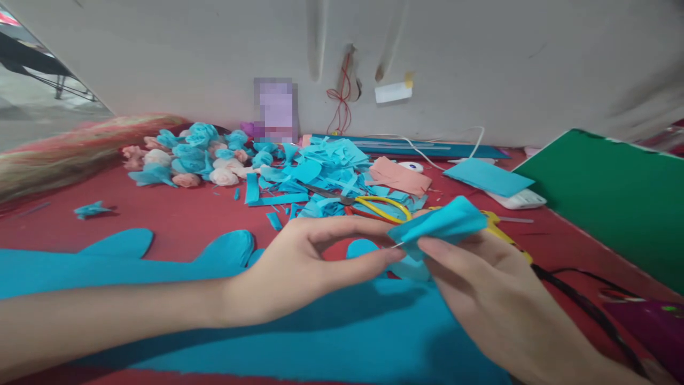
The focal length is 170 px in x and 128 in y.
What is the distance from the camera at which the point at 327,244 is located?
14.6 centimetres

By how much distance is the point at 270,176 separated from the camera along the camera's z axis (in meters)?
0.301

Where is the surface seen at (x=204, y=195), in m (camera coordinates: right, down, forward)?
(-0.208, 0.007, 0.270)

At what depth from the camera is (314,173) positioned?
0.304 m

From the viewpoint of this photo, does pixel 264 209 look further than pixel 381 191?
No

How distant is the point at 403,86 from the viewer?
1.149ft

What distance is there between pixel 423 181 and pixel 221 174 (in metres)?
0.367

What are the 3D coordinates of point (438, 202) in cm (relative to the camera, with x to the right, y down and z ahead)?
(19.1, 2.6, 30.8)

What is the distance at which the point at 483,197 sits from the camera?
32.7cm

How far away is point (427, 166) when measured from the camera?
0.403 m

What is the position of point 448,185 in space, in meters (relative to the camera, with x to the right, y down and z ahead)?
(0.236, -0.018, 0.349)

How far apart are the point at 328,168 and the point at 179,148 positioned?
239 millimetres

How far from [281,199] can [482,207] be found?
14.25 inches

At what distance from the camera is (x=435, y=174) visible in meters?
0.376

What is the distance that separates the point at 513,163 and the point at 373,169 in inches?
16.90

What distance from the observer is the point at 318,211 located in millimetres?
249

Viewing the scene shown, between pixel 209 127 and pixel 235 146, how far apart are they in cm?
5.8

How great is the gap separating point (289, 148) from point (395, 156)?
25.3cm

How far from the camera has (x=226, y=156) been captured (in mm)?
281
